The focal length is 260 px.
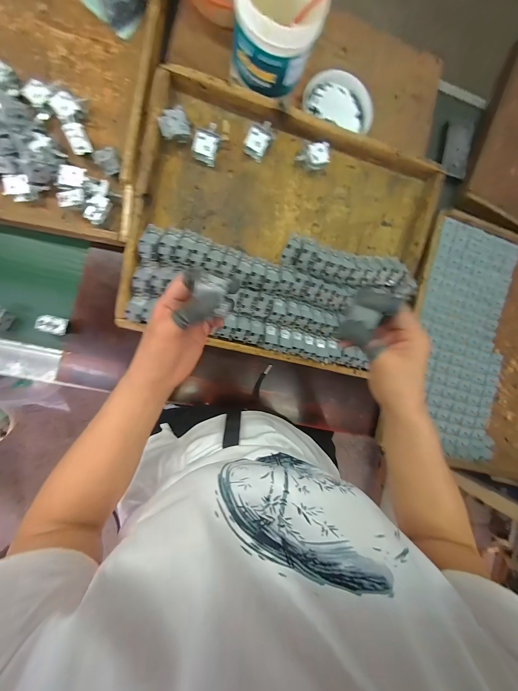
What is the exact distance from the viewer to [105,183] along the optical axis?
0.403 meters

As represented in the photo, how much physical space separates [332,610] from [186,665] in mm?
90

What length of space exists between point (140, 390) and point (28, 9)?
2.045 feet

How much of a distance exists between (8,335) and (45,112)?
1.179ft

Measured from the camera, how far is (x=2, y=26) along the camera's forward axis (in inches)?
15.56

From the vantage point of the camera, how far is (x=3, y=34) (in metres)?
0.398

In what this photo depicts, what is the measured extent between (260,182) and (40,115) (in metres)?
0.352

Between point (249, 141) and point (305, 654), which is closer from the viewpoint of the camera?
point (305, 654)

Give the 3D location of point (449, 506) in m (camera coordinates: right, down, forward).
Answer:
(0.230, 0.194, 0.315)

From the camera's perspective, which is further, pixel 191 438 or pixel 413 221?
pixel 413 221

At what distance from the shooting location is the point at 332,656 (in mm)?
143

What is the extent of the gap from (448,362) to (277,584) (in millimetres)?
542

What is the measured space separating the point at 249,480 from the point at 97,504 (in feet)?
0.556

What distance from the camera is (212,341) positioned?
45.0 centimetres

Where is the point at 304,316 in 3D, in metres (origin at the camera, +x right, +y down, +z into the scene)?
(0.077, -0.049, 0.441)

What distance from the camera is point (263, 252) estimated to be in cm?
46.4

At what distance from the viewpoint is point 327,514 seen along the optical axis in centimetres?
23.6

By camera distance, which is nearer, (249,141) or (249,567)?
(249,567)

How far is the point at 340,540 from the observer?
8.50 inches

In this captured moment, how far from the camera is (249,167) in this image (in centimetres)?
43.8

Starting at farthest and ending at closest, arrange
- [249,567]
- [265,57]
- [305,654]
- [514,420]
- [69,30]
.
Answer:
1. [514,420]
2. [69,30]
3. [265,57]
4. [249,567]
5. [305,654]

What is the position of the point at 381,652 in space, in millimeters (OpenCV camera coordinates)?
(73, 181, 154)

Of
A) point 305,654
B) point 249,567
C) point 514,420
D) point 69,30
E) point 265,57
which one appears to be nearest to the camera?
point 305,654
